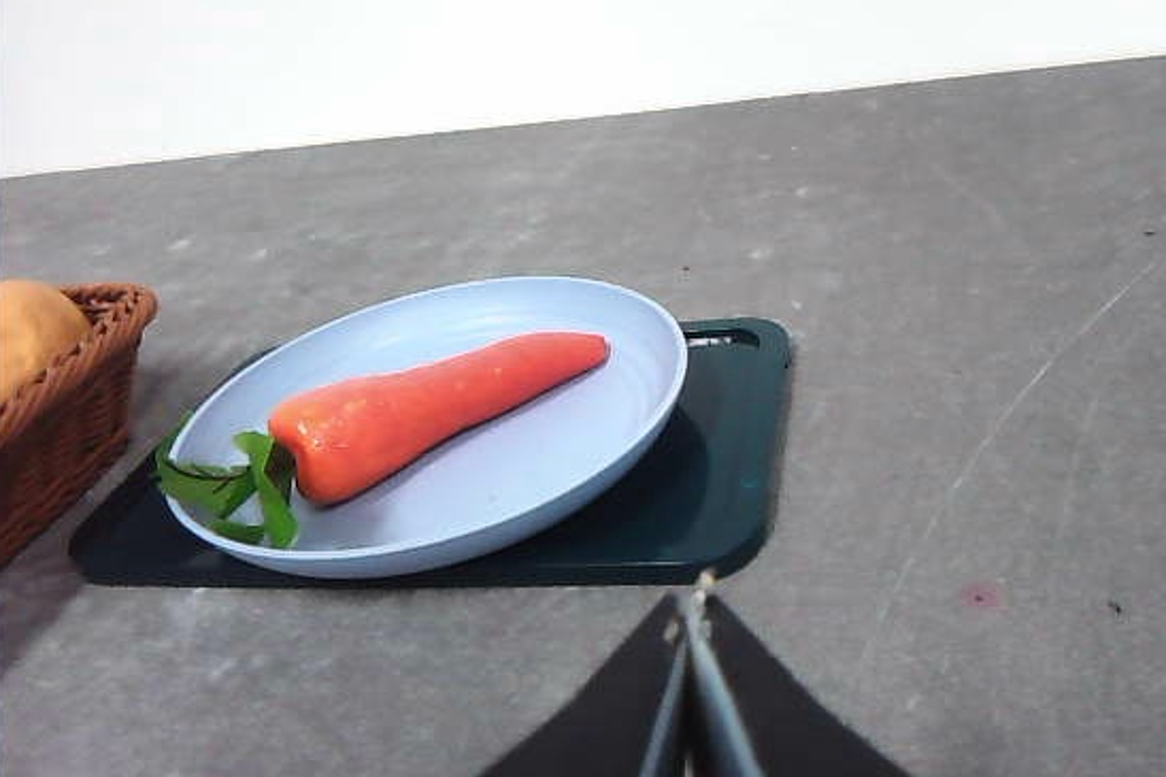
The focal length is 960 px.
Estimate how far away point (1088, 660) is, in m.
0.26
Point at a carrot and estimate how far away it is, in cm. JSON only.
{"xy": [354, 431], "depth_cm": 34.2}
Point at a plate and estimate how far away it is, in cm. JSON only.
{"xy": [524, 469], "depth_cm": 36.0}
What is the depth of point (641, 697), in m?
0.10
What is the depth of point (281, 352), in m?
0.42
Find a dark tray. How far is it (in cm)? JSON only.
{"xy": [688, 511], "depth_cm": 33.0}
